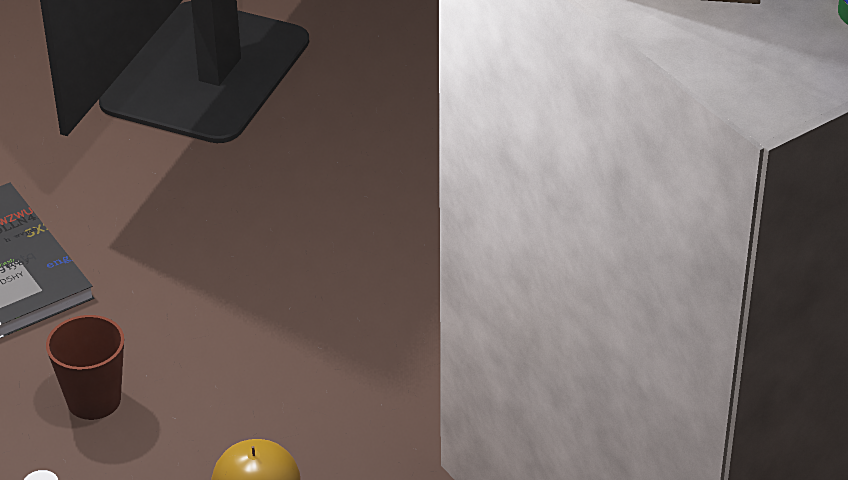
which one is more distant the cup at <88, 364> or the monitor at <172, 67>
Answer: the monitor
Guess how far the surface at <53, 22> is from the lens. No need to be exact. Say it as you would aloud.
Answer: seven feet
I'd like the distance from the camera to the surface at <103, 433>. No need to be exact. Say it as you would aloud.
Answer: seven feet
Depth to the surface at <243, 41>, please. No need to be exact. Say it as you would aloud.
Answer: eight feet
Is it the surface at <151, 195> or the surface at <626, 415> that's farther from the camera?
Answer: the surface at <151, 195>
